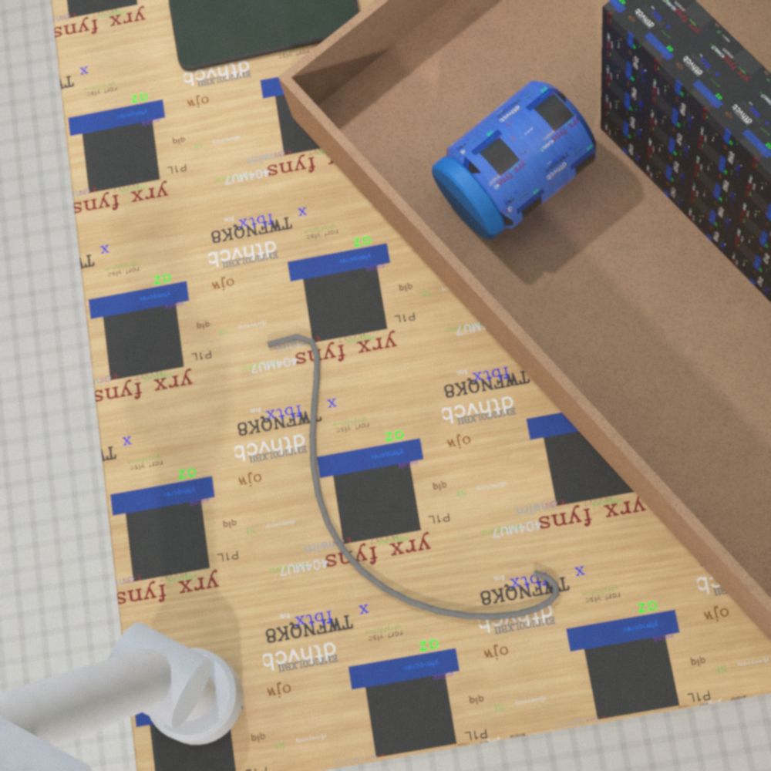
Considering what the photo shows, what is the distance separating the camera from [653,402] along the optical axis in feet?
4.50

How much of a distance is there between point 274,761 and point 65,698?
1.092 feet

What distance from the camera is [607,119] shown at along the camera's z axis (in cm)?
141.3

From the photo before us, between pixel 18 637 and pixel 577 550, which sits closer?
pixel 577 550

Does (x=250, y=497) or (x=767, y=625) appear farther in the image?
(x=250, y=497)

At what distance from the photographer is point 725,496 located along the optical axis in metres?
1.34

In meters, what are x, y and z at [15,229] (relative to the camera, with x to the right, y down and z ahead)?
(-0.531, -0.224, 2.519)

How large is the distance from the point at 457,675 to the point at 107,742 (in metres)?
1.07

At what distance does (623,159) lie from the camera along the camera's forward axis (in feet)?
4.71

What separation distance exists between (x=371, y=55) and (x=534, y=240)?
0.21 metres

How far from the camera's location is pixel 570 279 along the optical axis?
4.625 feet

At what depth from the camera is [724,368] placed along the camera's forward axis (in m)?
1.37

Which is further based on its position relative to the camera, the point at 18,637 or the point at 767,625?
the point at 18,637

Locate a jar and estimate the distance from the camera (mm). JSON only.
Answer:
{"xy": [515, 159], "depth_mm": 1359}

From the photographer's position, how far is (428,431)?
138.9 centimetres

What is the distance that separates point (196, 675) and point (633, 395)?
1.363 feet

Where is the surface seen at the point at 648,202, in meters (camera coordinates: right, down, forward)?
(0.213, -0.148, 1.421)

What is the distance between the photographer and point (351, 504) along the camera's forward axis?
1379mm
